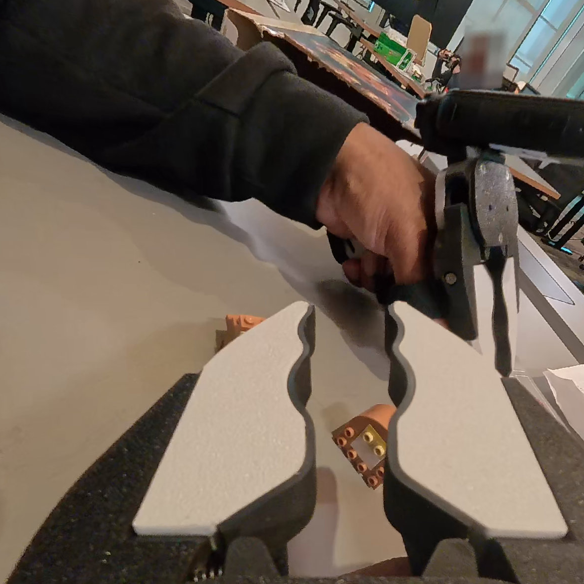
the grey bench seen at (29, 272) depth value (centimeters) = 21.0
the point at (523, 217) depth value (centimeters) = 275.0
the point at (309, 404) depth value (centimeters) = 20.8
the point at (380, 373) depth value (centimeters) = 24.8
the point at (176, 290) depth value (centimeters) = 23.7
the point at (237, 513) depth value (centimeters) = 6.3
